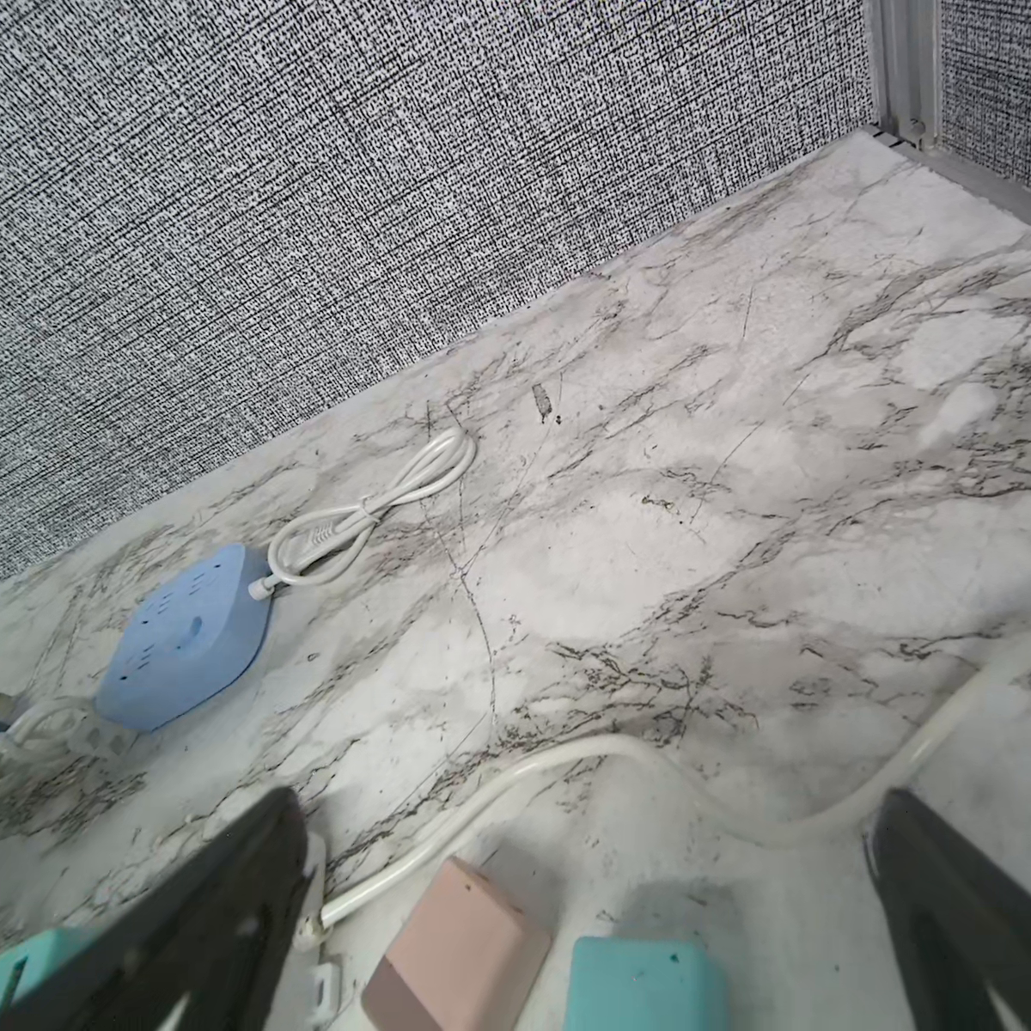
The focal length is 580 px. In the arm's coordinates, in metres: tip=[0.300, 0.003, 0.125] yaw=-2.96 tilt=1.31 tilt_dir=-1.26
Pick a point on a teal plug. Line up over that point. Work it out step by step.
Teal plug: pixel (643, 985)
Spot straight below the gripper: (764, 973)
Error right in the image ~ -0.028 m
Error up in the image ~ -0.005 m
Image right, in the arm's axes = (cos(yaw), sin(yaw)) = (cos(-2.96), sin(-2.96)) = (-0.984, -0.181)
Image up, in the arm's axes = (-sin(yaw), cos(yaw)) = (0.181, -0.984)
Move = error right * image right + error up * image up = -0.028 * (-0.984, -0.181) + (-0.005) * (0.181, -0.984) = (0.027, 0.010) m
Target = tip + move = (0.300, 0.003) + (0.027, 0.010) = (0.327, 0.013) m
Length of the move = sqrt(0.027**2 + 0.010**2) = 0.029 m
Lined up already (within 0.02 m)? 0.029 >= 0.02, so no
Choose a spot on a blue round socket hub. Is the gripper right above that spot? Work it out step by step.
Blue round socket hub: pixel (191, 642)
Spot straight below the gripper: (764, 973)
Error right in the image ~ -0.310 m
Error up in the image ~ 0.163 m
Image right, in the arm's axes = (cos(yaw), sin(yaw)) = (cos(-2.96), sin(-2.96)) = (-0.984, -0.181)
Image up, in the arm's axes = (-sin(yaw), cos(yaw)) = (0.181, -0.984)
Move = error right * image right + error up * image up = -0.310 * (-0.984, -0.181) + 0.163 * (0.181, -0.984) = (0.335, -0.104) m
Target = tip + move = (0.300, 0.003) + (0.335, -0.104) = (0.635, -0.101) m
Length of the move = sqrt(0.335**2 + (-0.104)**2) = 0.351 m
Lined up (within 0.02 m)? 0.351 >= 0.02, so no
